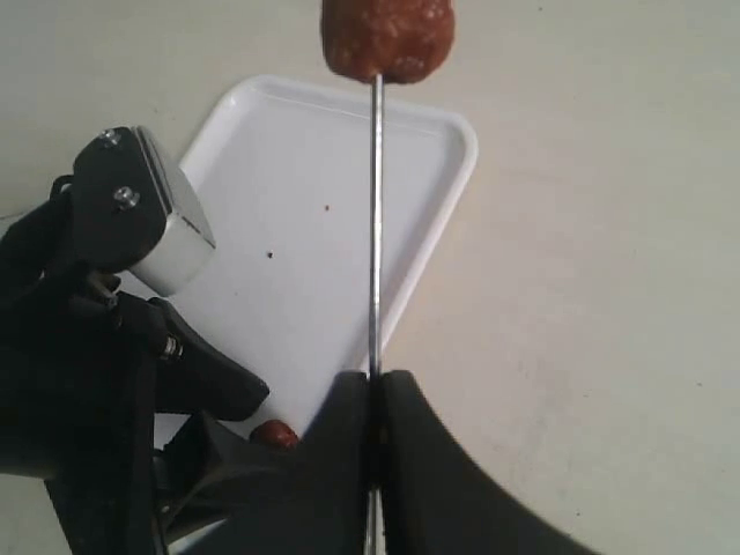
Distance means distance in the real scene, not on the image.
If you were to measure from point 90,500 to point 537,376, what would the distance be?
0.585ft

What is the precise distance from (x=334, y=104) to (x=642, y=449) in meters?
0.255

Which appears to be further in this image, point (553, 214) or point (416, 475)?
point (553, 214)

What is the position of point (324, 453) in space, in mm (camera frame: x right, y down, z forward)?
(-6, 29, 84)

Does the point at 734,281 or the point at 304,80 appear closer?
the point at 734,281

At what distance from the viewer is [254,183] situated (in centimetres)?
36.1

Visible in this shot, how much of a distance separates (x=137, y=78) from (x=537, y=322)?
370 mm

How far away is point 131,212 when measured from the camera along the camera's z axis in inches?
6.03

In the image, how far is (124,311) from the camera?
200 mm

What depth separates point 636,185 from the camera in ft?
0.897

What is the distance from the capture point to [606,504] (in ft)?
0.735

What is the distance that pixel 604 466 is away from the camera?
0.753ft

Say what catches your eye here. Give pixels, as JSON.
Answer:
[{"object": "metal skewer", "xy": [376, 231]}]

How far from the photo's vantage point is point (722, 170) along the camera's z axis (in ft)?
0.859

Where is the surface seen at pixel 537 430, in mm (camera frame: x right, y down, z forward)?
(72, 75, 244)

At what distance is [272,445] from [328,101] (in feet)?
0.703

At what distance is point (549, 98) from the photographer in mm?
311

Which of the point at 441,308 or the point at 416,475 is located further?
the point at 441,308
